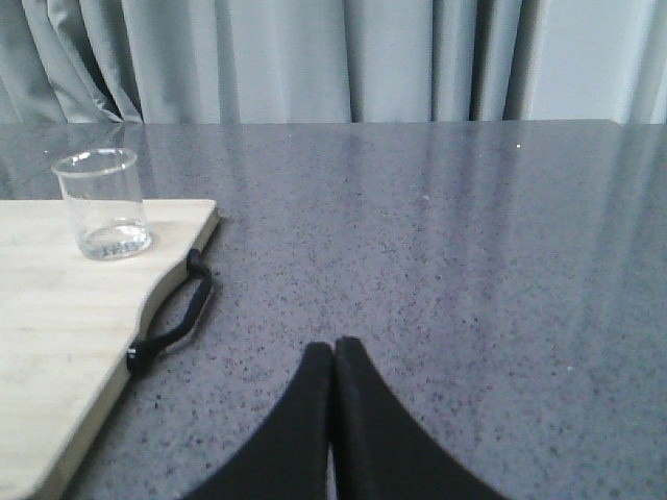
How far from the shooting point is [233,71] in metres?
0.72

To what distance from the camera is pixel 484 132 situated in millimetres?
651

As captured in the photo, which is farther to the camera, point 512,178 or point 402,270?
point 512,178

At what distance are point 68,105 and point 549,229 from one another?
2.160ft

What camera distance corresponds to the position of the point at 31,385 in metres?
0.23

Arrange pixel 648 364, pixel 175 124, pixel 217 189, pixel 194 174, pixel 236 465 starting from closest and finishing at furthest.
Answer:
1. pixel 236 465
2. pixel 648 364
3. pixel 217 189
4. pixel 194 174
5. pixel 175 124

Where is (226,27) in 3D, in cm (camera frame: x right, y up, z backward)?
(-15.0, 28.7, -69.6)

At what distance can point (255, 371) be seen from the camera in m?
0.26

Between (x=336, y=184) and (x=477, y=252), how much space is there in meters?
0.18

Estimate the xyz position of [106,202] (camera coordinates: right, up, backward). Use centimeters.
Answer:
(-14.4, 2.3, -32.1)

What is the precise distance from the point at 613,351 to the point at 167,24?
0.64 m

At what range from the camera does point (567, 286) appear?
32.5 centimetres

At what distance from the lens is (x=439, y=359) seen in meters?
0.26

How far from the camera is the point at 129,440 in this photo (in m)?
0.22

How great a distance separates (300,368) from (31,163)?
0.59 m

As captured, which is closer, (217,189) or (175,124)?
(217,189)

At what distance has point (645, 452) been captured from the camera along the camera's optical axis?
21.0 centimetres
